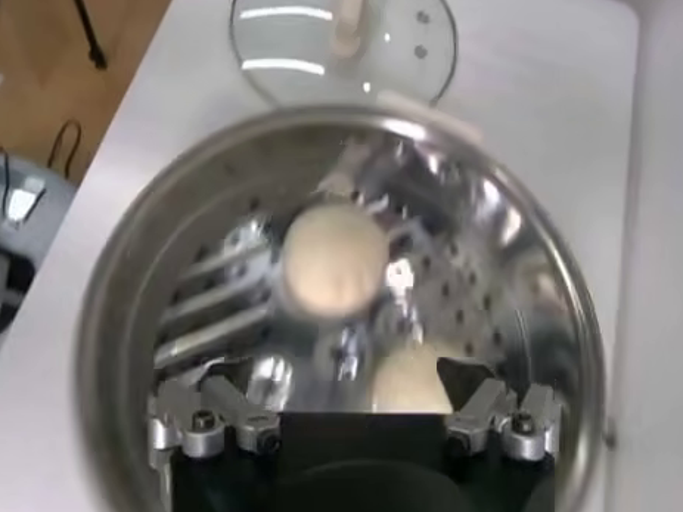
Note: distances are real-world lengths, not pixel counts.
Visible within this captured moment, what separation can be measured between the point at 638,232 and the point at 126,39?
4.709ft

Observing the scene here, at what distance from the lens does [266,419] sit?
0.153 metres

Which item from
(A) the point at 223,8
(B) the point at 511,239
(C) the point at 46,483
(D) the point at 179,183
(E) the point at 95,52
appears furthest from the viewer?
(E) the point at 95,52

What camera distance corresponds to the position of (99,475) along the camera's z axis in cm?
23.7

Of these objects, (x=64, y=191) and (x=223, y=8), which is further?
(x=64, y=191)

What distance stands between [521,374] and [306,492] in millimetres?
240

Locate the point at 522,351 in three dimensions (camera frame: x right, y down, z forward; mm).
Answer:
(121, 64, 328)

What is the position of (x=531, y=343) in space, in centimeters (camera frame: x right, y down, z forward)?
(12.5, 5.7, 32.2)

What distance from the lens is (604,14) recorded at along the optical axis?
26.56 inches

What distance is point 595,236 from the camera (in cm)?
57.0

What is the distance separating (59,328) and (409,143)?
0.364 metres

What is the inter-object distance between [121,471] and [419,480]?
0.195 m

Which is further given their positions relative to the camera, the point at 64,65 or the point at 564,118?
the point at 64,65

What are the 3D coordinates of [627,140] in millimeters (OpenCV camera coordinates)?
(360, -145, 616)

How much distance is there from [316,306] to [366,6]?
1.381 feet

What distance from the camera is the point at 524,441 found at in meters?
0.145

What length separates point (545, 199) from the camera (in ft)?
1.878

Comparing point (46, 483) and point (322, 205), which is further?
point (46, 483)

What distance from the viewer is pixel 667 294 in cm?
49.6

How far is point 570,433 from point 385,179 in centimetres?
20.8

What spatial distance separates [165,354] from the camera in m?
0.319

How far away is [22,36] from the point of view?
1.354 m

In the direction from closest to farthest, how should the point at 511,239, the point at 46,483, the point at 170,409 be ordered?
1. the point at 170,409
2. the point at 511,239
3. the point at 46,483
